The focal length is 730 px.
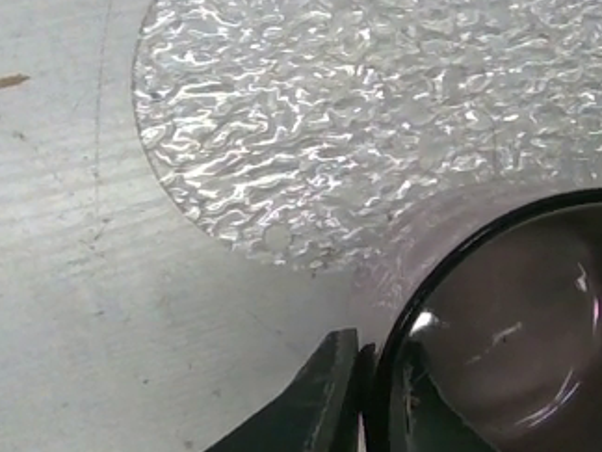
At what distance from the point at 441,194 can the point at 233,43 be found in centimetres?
8.4

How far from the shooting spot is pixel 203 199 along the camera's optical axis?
9.64 inches

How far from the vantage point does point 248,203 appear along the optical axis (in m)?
0.25

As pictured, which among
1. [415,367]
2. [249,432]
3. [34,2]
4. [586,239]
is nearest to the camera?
[249,432]

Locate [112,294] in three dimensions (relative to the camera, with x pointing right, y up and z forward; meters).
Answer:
(-0.060, -0.022, 0.244)

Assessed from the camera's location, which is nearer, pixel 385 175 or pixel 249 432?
pixel 249 432

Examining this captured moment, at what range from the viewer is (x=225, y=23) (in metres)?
0.24

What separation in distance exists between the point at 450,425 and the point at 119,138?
177 millimetres

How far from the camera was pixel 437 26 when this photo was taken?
0.25m

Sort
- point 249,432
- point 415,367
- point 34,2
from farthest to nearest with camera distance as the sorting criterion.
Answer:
1. point 34,2
2. point 415,367
3. point 249,432

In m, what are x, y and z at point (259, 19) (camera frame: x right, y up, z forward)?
(-0.013, 0.067, 0.245)

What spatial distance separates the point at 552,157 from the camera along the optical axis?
9.86 inches

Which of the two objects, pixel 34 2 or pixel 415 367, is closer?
pixel 415 367

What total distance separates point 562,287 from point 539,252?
1.2 centimetres

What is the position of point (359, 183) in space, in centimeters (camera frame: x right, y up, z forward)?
(2.0, 1.4, 24.7)

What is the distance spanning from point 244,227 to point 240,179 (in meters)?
0.02

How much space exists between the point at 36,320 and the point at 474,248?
0.17 metres

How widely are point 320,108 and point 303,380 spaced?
5.75 inches

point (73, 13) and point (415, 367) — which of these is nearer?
point (415, 367)

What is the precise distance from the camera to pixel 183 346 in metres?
0.24

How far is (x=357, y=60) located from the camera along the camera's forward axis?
0.25 metres

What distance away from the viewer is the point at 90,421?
24.4 cm

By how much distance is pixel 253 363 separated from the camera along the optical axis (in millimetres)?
246
